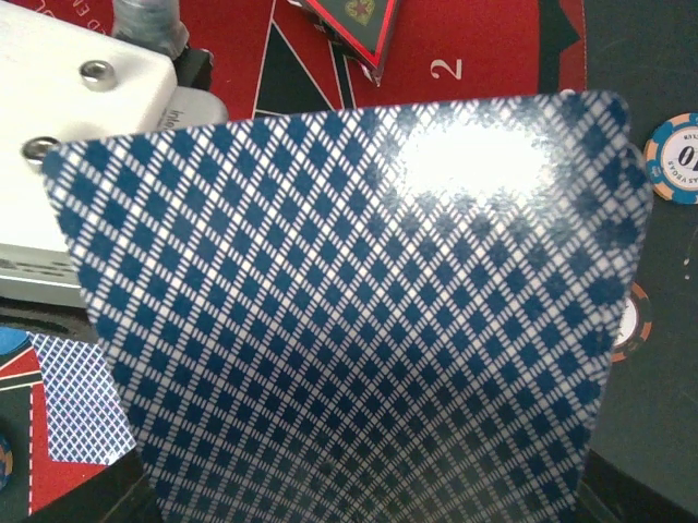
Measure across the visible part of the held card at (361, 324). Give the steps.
True size: about 6.7 cm
Edge pixels: (101, 347), (624, 301)
Size in the image = sqrt((624 - 101)^2 + (347 - 301)^2) = 525 px
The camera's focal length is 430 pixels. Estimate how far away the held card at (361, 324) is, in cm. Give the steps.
Depth = focal length * true size / size in the image = 430 * 6.7 / 525 = 5.5 cm
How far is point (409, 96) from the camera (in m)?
0.187
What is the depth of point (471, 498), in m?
0.063
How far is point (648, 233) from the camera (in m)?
0.190
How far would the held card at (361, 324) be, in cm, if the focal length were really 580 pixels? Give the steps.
Depth = focal length * true size / size in the image = 580 * 6.7 / 525 = 7.4 cm
